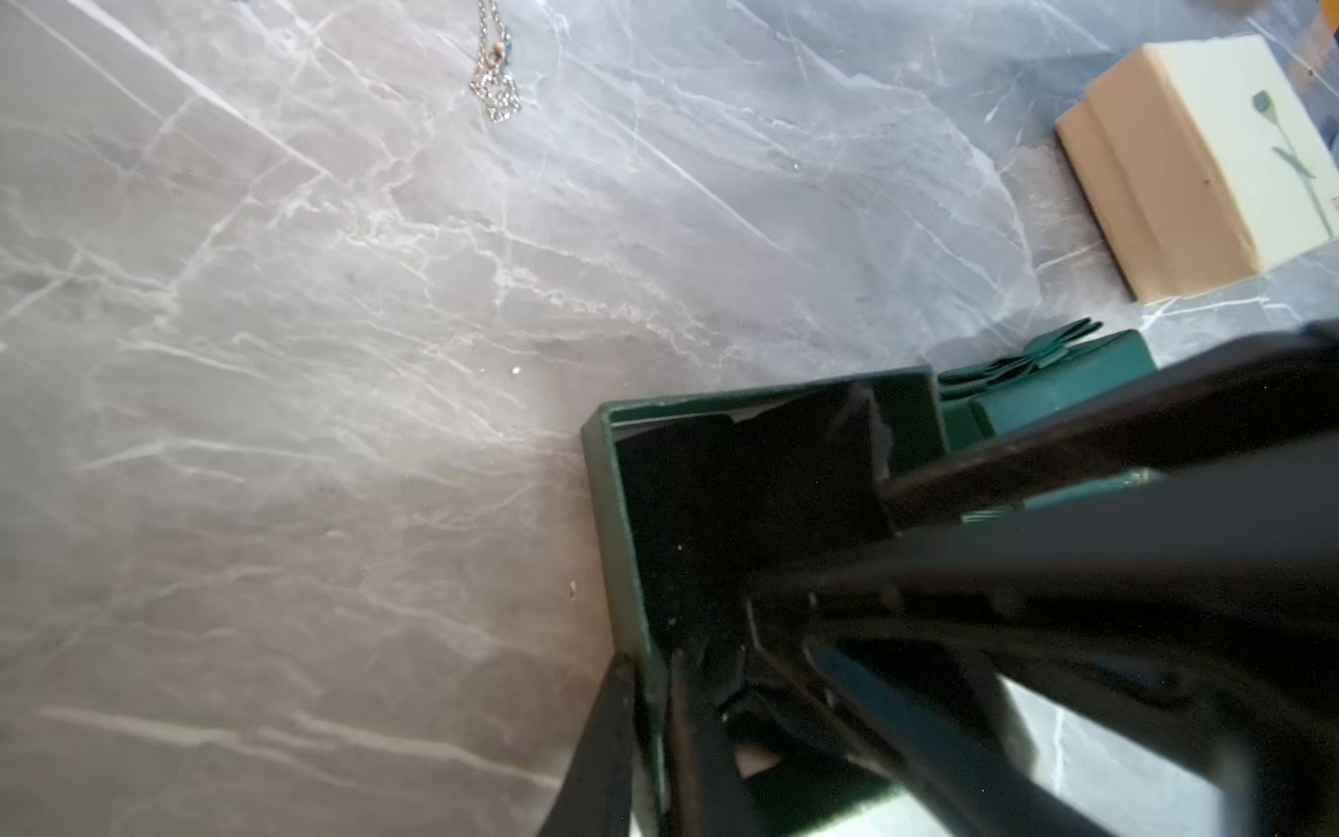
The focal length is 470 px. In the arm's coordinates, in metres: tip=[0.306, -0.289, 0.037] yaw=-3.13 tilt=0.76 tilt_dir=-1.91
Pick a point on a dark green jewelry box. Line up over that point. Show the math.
Dark green jewelry box: pixel (616, 522)
Going straight down, the gripper lands at: (656, 675)
Error right in the image ~ -0.008 m
Error up in the image ~ 0.028 m
Image right, in the arm's axes = (cos(yaw), sin(yaw)) = (cos(-3.13), sin(-3.13)) = (-1.000, -0.012)
Image up, in the arm's axes = (-sin(yaw), cos(yaw)) = (0.012, -1.000)
Move = error right * image right + error up * image up = -0.008 * (-1.000, -0.012) + 0.028 * (0.012, -1.000) = (0.008, -0.028) m
Goal = tip + move = (0.306, -0.289) + (0.008, -0.028) = (0.314, -0.317) m
Length of the move = sqrt(0.008**2 + (-0.028)**2) = 0.029 m
Lined up before moving (within 0.02 m)? 0.029 >= 0.02, so no
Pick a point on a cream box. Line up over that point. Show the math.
Cream box: pixel (1194, 166)
Going straight down, the gripper lands at: (656, 675)
Error right in the image ~ 0.198 m
Error up in the image ~ 0.145 m
Image right, in the arm's axes = (cos(yaw), sin(yaw)) = (cos(-3.13), sin(-3.13)) = (-1.000, -0.012)
Image up, in the arm's axes = (-sin(yaw), cos(yaw)) = (0.012, -1.000)
Move = error right * image right + error up * image up = 0.198 * (-1.000, -0.012) + 0.145 * (0.012, -1.000) = (-0.196, -0.147) m
Goal = tip + move = (0.306, -0.289) + (-0.196, -0.147) = (0.110, -0.436) m
Length of the move = sqrt((-0.196)**2 + (-0.147)**2) = 0.245 m
Lined up before moving (within 0.02 m)? 0.245 >= 0.02, so no
